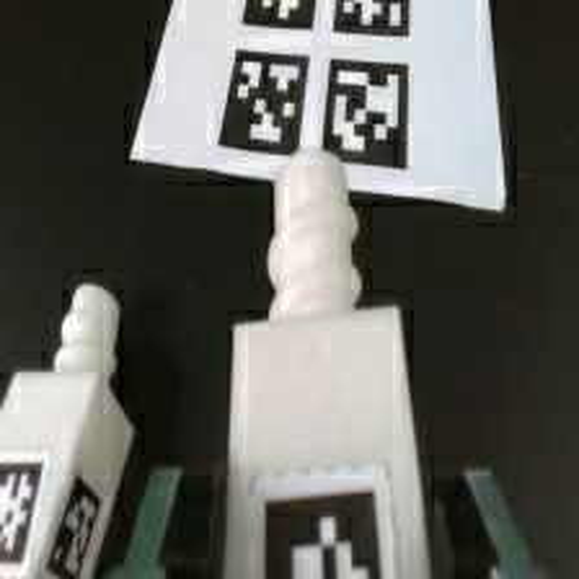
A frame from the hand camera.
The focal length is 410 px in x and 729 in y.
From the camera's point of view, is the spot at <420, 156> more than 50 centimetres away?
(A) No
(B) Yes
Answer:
A
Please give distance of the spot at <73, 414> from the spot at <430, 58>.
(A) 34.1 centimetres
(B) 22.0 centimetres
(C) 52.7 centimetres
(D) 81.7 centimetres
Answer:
B
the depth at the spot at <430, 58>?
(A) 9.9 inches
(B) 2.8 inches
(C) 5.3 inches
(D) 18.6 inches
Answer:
A
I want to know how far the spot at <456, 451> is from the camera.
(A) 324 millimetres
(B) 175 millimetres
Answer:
B
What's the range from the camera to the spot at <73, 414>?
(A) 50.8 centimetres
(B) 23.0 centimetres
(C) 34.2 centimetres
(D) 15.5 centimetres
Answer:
D
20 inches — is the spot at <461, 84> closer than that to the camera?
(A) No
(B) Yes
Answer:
B
